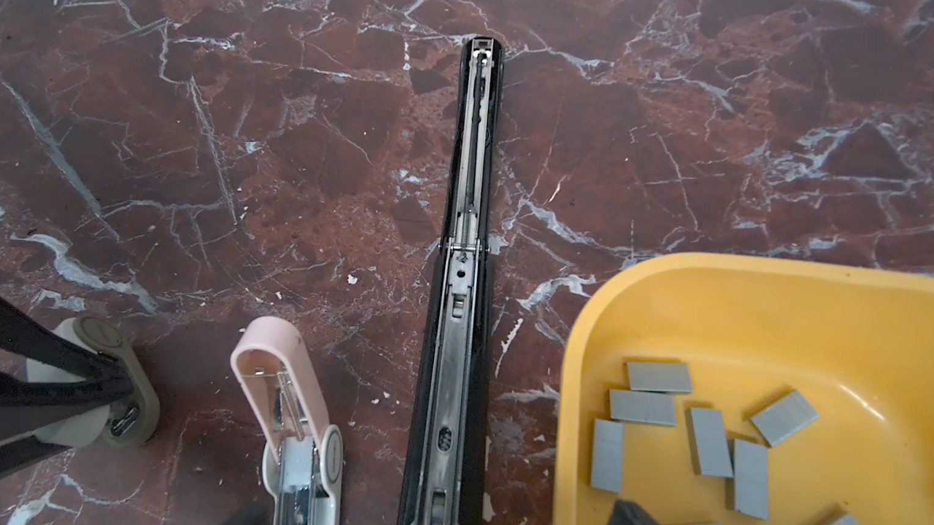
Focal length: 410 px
[request] In a top-bottom mirrored copy of this photo, which side shows the yellow tray @ x=906, y=353, left or right?
(1) left
(2) right
[reply] 2
[request] When packing items in order from the camera's right side to its left side, would the gripper be packed before the pink stapler @ x=268, y=359?
(1) no
(2) yes
[reply] 2
